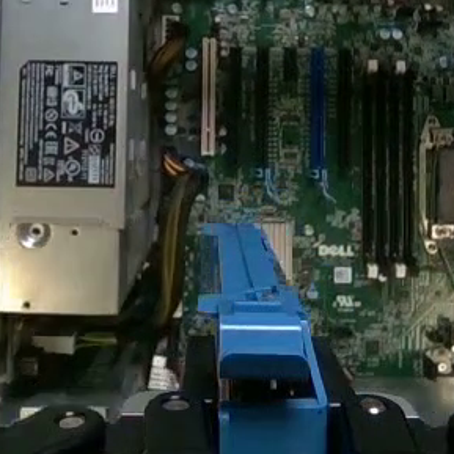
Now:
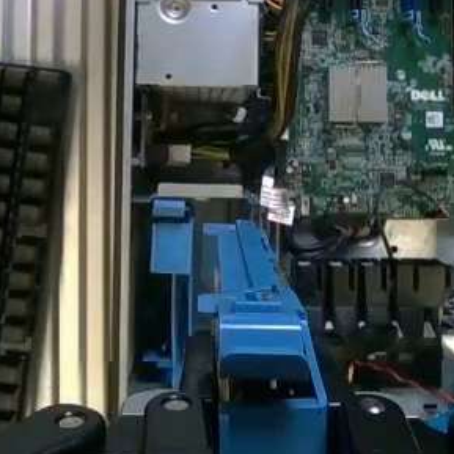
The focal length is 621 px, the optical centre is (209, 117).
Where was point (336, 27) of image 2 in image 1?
[243, 182]
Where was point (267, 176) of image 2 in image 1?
[159, 356]
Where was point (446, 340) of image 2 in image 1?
out of view
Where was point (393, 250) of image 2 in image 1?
hidden
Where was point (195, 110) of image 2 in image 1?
hidden
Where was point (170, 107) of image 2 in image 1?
hidden
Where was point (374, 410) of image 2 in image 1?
on the gripper
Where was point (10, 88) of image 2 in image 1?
out of view
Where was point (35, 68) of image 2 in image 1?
out of view
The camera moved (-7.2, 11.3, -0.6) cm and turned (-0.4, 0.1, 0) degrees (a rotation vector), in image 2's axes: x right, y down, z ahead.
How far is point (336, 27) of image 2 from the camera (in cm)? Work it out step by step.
Same point in image 1: (243, 182)
Lens distortion: small
Corrected for the turn = (243, 182) rotated by (0.4, -0.1, 0) degrees = (242, 178)
Disparity in y = 178 − 27 = 151 px
Pixels from centre = 178 − 117 = 61 px
Depth = (focal length × move down − pixels from centre × move ahead) / disparity = (621 × 11.3 − 61 × (-0.6)) / 151 = (7017.3 − (-36.6)) / 151 = 7053.9 / 151 = 46.7 cm
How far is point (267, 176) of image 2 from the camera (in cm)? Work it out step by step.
Same point in image 1: (159, 356)
Lens distortion: small
Corrected for the turn = (159, 356) rotated by (0.4, -0.1, 0) degrees = (158, 351)
Disparity in y = 351 − 176 = 175 px
Pixels from centre = 351 − 117 = 234 px
Depth = (focal length × move down − pixels from centre × move ahead) / disparity = (621 × 11.3 − 234 × (-0.6)) / 175 = (7017.3 − (-140.4)) / 175 = 7157.7 / 175 = 40.9 cm
